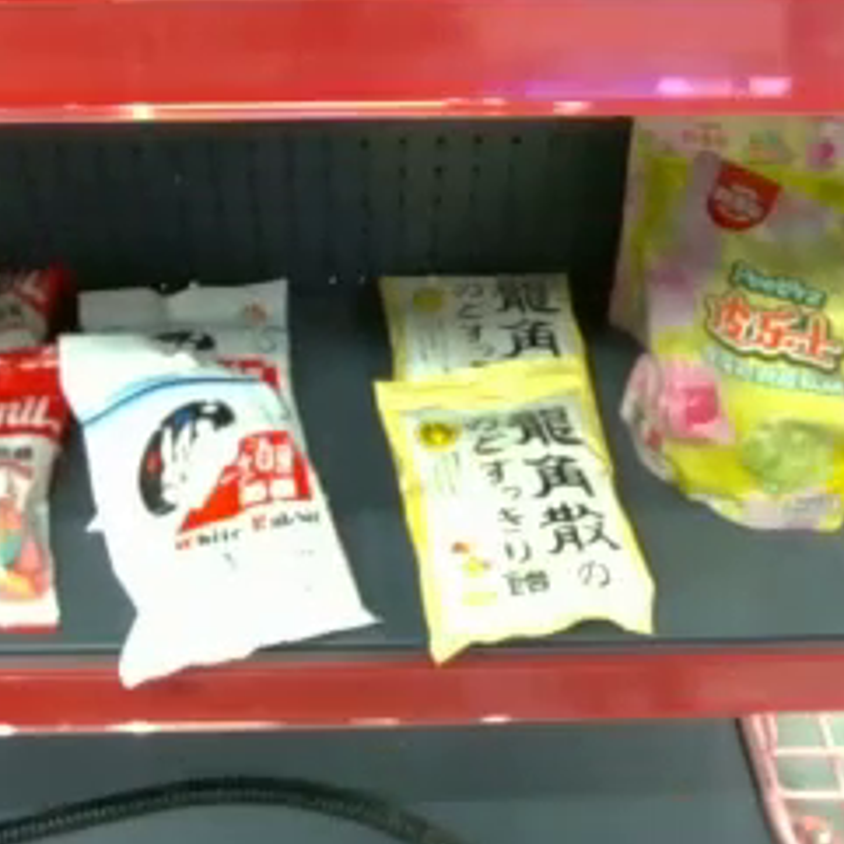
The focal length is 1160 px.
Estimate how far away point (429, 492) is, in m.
0.669
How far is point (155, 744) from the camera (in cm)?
98.9
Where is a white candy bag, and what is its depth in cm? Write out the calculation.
Location: (211, 520)
Endpoints: (169, 347), (248, 652)
Size in the image = √((248 - 169)² + (652 - 347)²) = 315 px
Physical size ≈ 17.9 cm
Distance from the camera = focal length · physical size / size in the image = 1160 · 17.9 / 315 = 65.9 cm
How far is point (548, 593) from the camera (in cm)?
62.1
